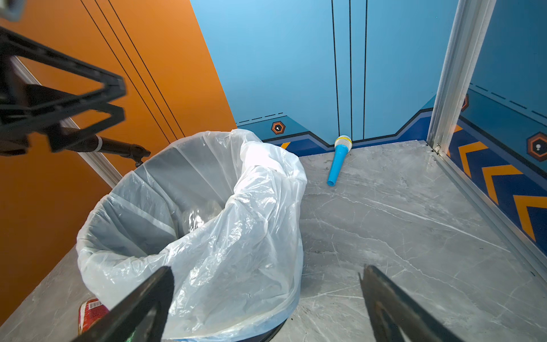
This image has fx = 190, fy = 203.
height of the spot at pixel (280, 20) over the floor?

It's 369 mm up.

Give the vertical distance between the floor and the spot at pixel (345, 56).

Its height is 257 mm.

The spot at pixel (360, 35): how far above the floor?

It's 293 mm up.

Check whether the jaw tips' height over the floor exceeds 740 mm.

No.

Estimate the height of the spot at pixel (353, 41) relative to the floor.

Its height is 284 mm.

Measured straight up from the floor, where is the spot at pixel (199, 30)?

It's 403 mm up.

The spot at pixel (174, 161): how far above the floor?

It's 244 mm up.

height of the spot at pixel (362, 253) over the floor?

Its height is 0 mm.

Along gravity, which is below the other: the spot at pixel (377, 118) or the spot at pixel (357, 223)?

It's the spot at pixel (357, 223).

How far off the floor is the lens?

The camera is at 390 mm.

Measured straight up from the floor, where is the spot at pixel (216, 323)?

It's 184 mm up.

